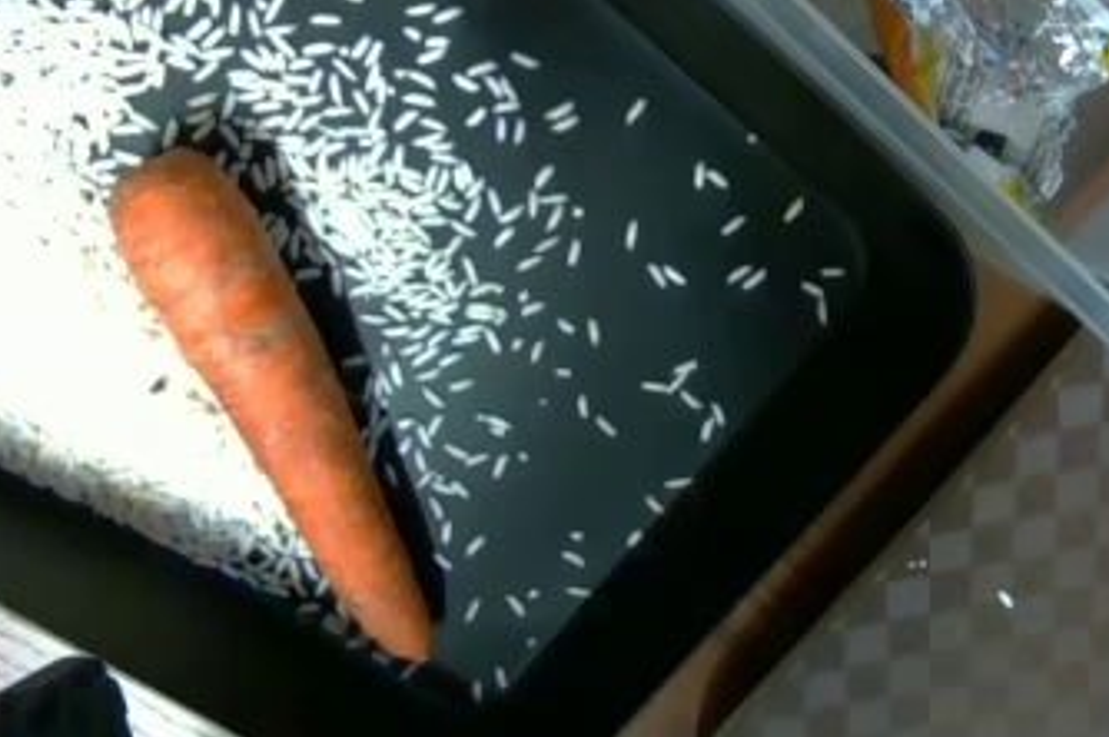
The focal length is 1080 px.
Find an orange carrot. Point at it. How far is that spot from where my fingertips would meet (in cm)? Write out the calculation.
Where the fingertips would meet: pixel (607, 713), depth: about 9.5 cm
Orange carrot: pixel (194, 244), depth: about 21.8 cm
Forward = object depth - fingertip depth = 21.8 - 9.5 = 12.3 cm
Right of the fingertips: about -8.5 cm
Down from the fingertips: about -5.2 cm
Straight-line distance = sqrt(forward^2 + right^2 + down^2) = sqrt(12.3^2 + (-8.5)^2 + (-5.2)^2) = 15.8 cm
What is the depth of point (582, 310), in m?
0.26
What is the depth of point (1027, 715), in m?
0.32
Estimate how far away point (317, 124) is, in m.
0.24
